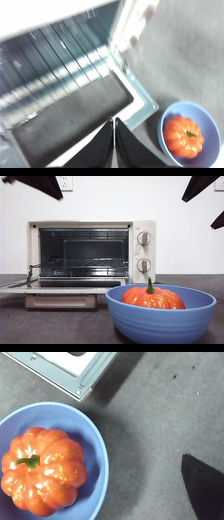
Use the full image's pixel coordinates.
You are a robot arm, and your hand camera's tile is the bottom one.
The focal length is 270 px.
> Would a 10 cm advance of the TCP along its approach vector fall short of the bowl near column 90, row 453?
Yes.
